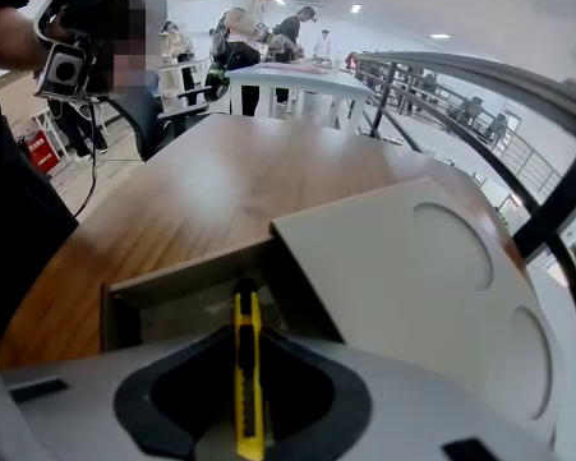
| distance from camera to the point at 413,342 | 8.5 cm |
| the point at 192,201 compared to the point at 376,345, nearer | the point at 376,345 |
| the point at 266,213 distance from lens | 19.4 cm |
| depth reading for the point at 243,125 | 34.3 cm |
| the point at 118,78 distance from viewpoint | 9.4 cm |
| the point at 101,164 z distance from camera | 155.5 cm |
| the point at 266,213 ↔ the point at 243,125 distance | 24.7 cm |
